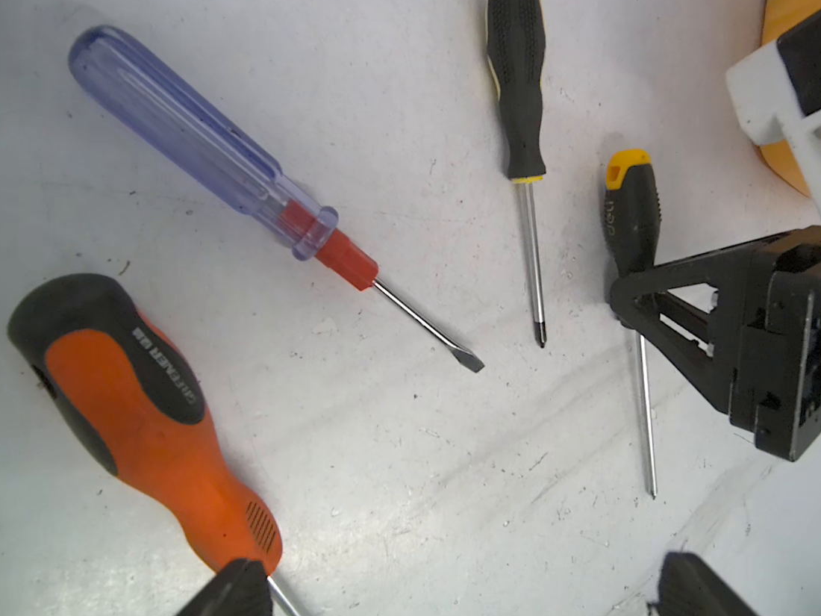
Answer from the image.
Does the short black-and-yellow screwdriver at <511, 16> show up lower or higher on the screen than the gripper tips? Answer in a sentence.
The short black-and-yellow screwdriver at <511, 16> is higher in the shot.
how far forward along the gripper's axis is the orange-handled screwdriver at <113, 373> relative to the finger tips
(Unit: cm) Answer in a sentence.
The along-axis distance from the fingertips to the orange-handled screwdriver at <113, 373> works out to 4.1 cm.
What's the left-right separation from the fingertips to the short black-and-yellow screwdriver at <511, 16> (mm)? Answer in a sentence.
Measured left/right from the fingertips, the short black-and-yellow screwdriver at <511, 16> sits 27 mm right.
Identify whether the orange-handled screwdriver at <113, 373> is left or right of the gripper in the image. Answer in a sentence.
To bring the tool in line with the orange-handled screwdriver at <113, 373>, nudge it left.
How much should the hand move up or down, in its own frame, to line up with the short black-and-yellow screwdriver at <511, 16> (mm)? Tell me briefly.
It's 88 mm up in the gripper's frame.
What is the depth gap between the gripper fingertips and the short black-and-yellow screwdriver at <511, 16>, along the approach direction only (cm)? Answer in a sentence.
For the fingertips to be even with the short black-and-yellow screwdriver at <511, 16>, the arm must advance 16.6 cm.
